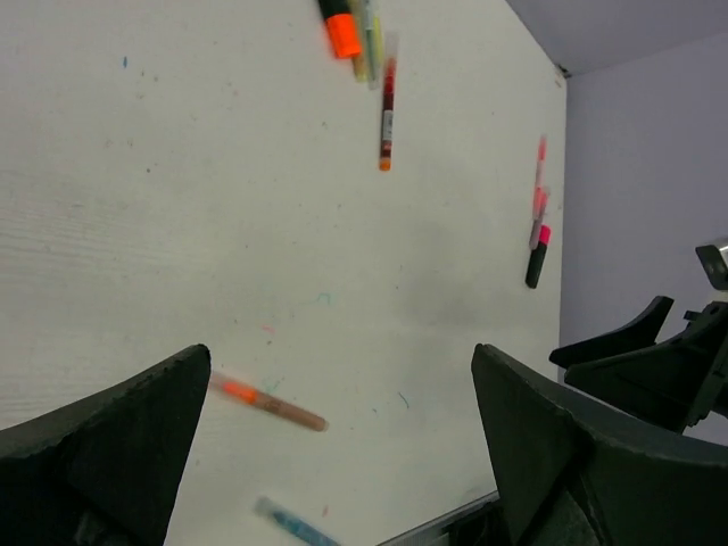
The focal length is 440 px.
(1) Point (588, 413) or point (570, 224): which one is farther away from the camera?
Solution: Point (570, 224)
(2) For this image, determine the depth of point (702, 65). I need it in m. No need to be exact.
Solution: Roughly 0.73 m
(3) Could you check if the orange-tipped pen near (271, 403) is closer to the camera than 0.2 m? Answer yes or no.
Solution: No
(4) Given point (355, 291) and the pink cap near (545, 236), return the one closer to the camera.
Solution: Point (355, 291)
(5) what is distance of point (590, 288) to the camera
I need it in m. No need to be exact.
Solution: Roughly 0.81 m
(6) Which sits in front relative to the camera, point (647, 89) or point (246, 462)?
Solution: Point (246, 462)
